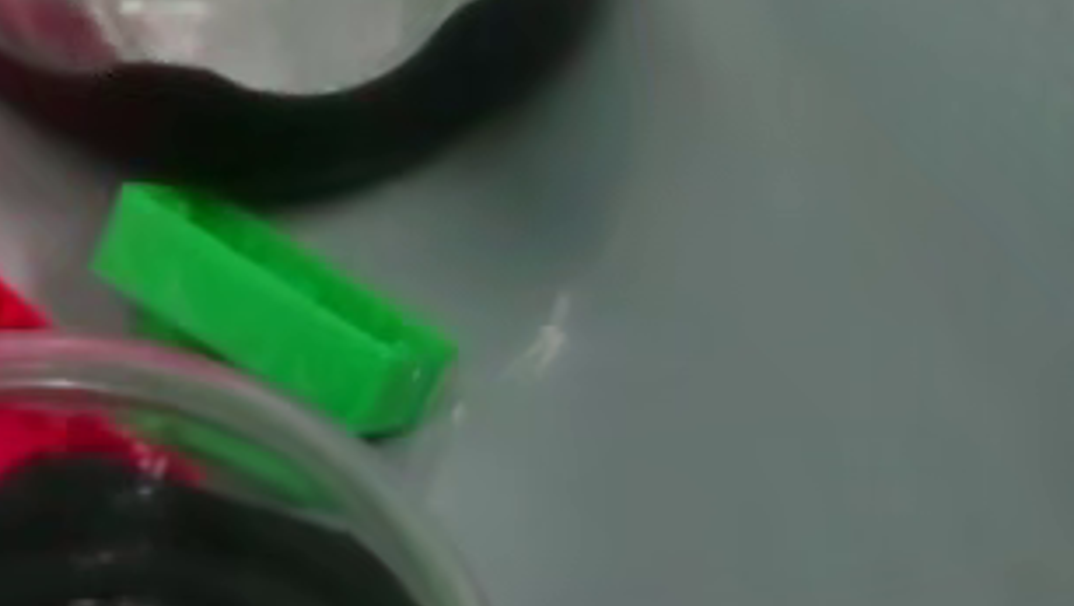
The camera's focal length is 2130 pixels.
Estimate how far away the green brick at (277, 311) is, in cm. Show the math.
Physical size: about 3.5 cm
Edges: (105, 224), (439, 394)
Size in the image = sqrt((439 - 105)^2 + (394 - 224)^2) = 375 px
Depth = focal length * physical size / size in the image = 2130 * 3.5 / 375 = 19.9 cm
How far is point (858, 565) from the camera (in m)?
0.212
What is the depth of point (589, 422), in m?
0.215
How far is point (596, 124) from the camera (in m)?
0.229
